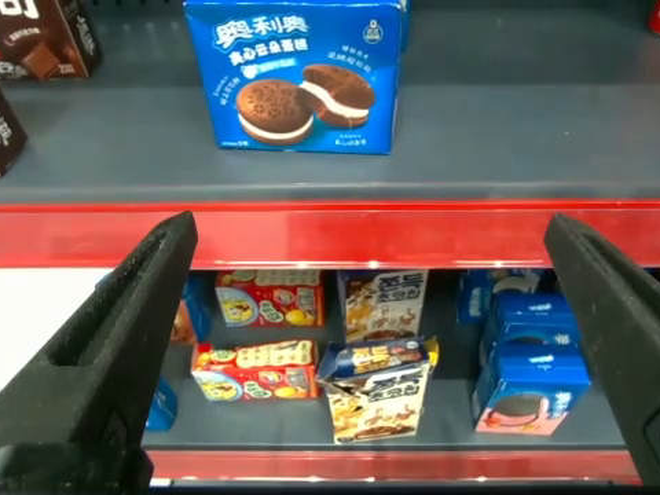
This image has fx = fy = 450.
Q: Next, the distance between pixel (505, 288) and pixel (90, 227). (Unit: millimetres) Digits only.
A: 503
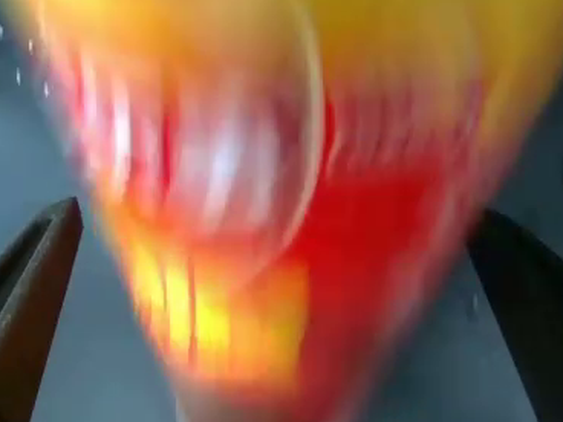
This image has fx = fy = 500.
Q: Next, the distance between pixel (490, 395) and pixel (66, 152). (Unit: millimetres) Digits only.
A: 260
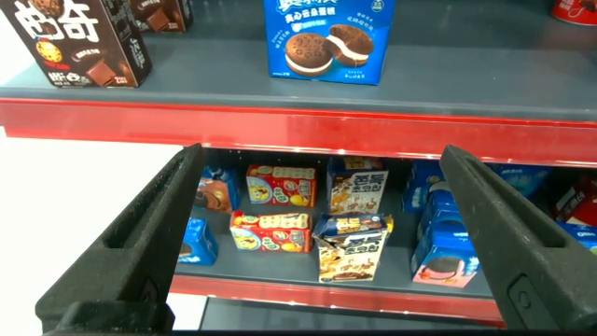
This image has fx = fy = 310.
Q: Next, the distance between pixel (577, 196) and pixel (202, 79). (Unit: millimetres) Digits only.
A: 719
